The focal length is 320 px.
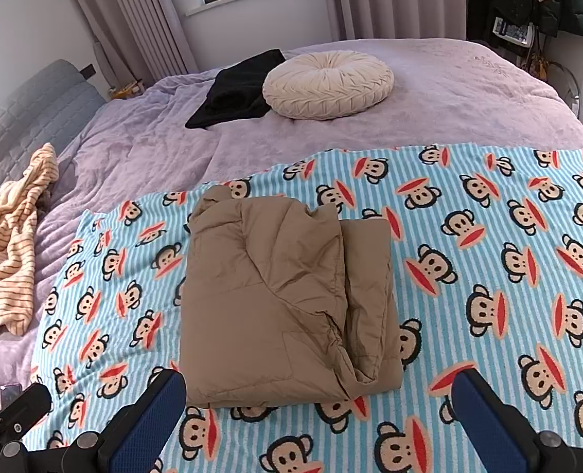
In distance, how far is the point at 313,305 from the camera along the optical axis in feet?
1.174

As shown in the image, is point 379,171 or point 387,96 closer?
point 379,171

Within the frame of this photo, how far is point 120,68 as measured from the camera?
1786 millimetres

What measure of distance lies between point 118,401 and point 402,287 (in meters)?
0.518

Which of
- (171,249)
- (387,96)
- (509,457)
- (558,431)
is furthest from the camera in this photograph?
(387,96)

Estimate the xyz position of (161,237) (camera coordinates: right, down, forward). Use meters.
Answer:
(-0.284, -0.005, 0.650)

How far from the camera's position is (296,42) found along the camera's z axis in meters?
1.725

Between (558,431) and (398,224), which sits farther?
(398,224)

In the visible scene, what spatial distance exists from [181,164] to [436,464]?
0.905 m

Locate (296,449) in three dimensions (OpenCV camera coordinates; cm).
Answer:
(0.2, 26.8, 33.5)

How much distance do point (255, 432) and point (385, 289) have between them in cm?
25.6

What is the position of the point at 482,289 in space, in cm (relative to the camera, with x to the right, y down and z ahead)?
(29.0, 7.3, 41.3)

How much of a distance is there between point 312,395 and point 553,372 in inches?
13.54

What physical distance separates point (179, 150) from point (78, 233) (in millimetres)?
397

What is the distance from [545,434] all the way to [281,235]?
0.369m

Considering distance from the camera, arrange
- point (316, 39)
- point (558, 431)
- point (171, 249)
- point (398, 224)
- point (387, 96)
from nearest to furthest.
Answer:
point (558, 431)
point (398, 224)
point (171, 249)
point (387, 96)
point (316, 39)

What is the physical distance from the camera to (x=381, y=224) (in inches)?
16.28

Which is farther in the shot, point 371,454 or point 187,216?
point 187,216

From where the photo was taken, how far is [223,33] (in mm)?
1681

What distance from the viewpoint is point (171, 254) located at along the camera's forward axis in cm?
63.4

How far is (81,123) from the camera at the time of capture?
4.097 feet

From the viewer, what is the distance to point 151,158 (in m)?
0.964

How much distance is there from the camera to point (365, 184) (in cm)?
61.0
